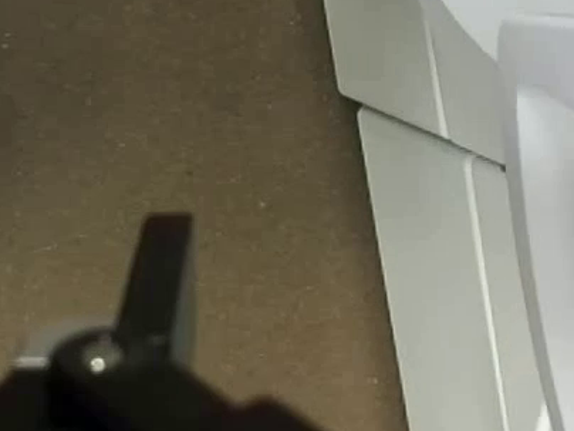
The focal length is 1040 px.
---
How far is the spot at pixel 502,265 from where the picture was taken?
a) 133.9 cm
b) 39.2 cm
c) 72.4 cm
c) 72.4 cm
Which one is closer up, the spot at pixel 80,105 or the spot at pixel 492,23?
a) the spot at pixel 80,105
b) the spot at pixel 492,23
b) the spot at pixel 492,23
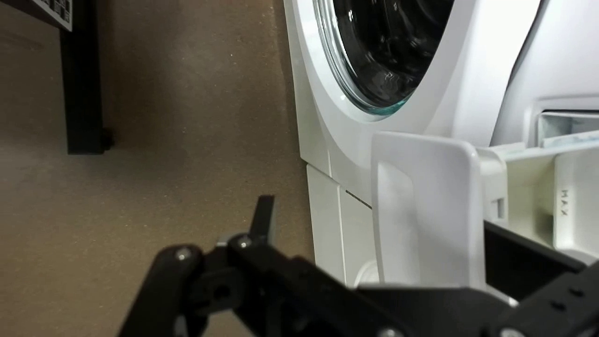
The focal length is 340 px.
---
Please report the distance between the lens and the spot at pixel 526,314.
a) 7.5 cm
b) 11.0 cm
a) 7.5 cm
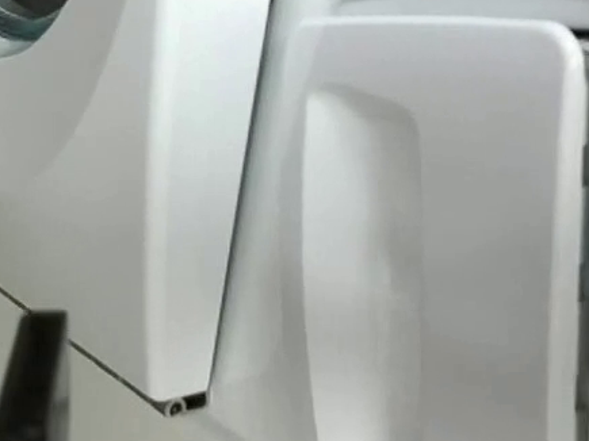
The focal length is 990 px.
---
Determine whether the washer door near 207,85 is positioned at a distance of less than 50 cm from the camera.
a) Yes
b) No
a) Yes
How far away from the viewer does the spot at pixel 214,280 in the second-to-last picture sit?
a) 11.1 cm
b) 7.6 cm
a) 11.1 cm
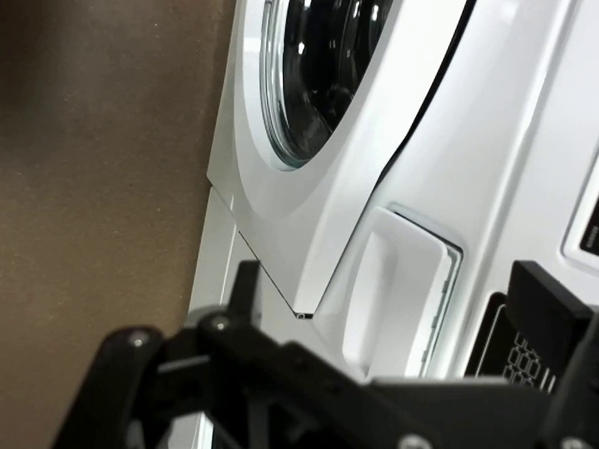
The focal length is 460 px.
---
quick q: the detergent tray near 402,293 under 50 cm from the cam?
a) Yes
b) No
a) Yes
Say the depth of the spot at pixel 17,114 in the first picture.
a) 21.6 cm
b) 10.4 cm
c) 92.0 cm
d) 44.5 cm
c) 92.0 cm
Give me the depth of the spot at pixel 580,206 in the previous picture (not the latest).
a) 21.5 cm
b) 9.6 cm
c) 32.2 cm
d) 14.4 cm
a) 21.5 cm
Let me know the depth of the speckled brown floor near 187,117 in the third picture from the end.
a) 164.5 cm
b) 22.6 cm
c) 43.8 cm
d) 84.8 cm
d) 84.8 cm
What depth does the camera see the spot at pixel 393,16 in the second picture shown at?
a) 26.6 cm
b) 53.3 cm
b) 53.3 cm
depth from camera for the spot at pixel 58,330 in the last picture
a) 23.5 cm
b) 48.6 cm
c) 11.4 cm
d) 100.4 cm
d) 100.4 cm
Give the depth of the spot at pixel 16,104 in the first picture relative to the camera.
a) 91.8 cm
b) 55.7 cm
a) 91.8 cm
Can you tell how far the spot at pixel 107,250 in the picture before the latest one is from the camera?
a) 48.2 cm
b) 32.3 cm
b) 32.3 cm
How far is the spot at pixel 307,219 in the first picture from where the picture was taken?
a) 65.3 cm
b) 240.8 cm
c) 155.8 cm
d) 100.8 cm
d) 100.8 cm
